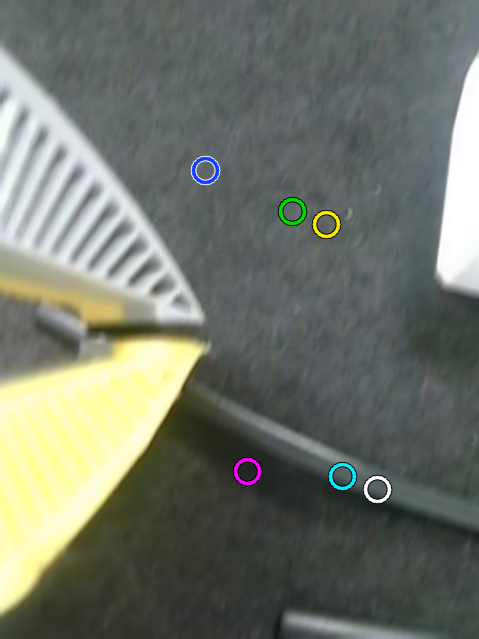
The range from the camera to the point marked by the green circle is 14.6 cm.
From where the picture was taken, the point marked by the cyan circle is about 13.1 cm away.
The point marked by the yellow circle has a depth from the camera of 14.5 cm.
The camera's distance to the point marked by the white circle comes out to 13.0 cm.
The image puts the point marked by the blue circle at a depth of 14.9 cm.
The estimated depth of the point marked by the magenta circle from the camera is 13.2 cm.
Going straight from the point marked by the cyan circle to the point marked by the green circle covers 5.2 cm.
